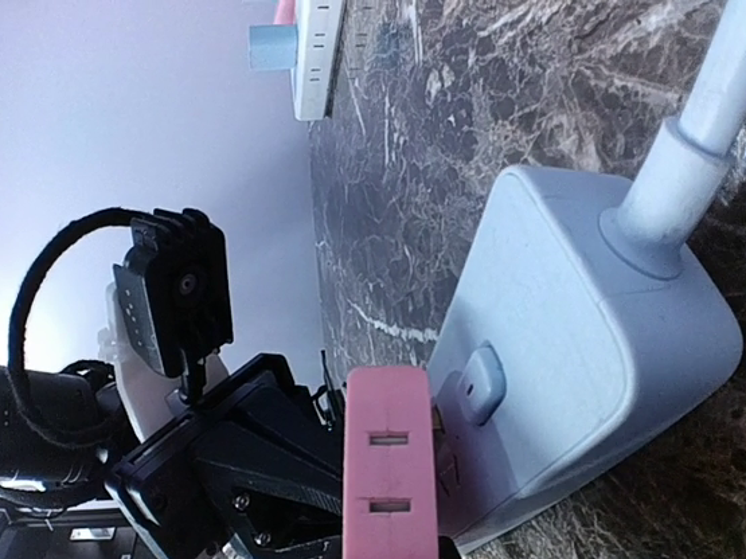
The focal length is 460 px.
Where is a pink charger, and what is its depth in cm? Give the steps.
Location: (390, 480)
Endpoints: (344, 497), (434, 497)
Apparent size = 434 - 344 = 90 px
Physical size ~ 1.7 cm
Depth = focal length * physical size / apparent size = 460 * 1.7 / 90 = 8.7 cm
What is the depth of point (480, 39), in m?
0.12
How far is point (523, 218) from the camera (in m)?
0.06
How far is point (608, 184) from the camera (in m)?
0.06
